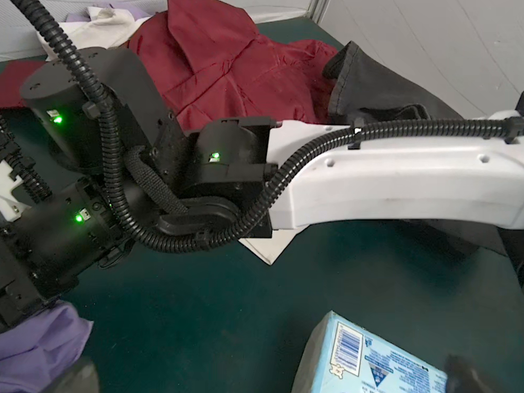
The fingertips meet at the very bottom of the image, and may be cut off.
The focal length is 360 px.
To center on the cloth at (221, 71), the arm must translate left.
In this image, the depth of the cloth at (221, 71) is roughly 18.5 inches.
